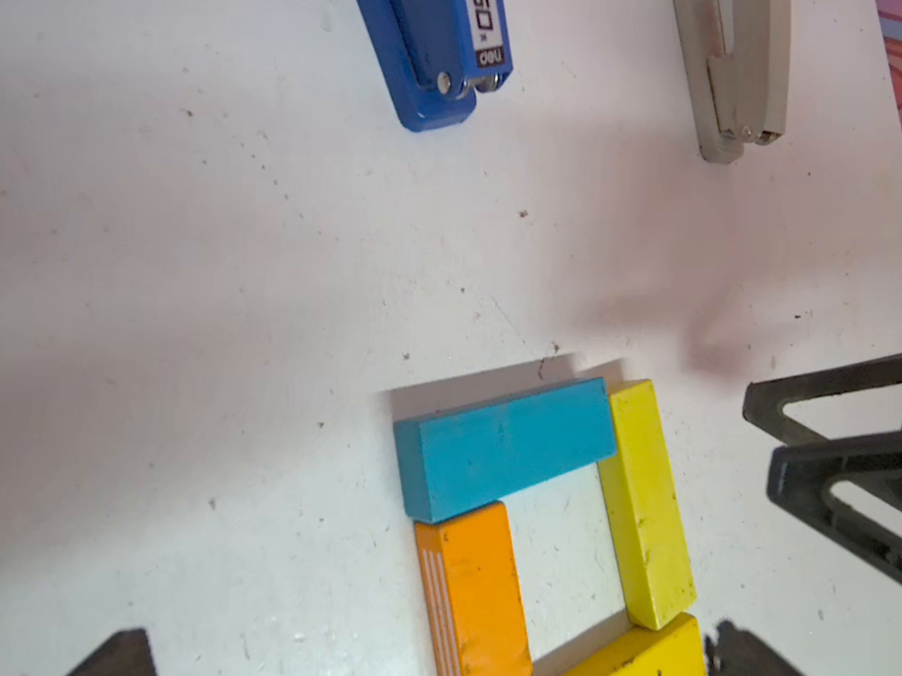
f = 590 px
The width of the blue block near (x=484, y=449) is 2.9 cm.
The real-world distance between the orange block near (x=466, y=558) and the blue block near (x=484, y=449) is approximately 3.1 cm.
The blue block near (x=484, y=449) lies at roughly 18.6 cm from the camera.
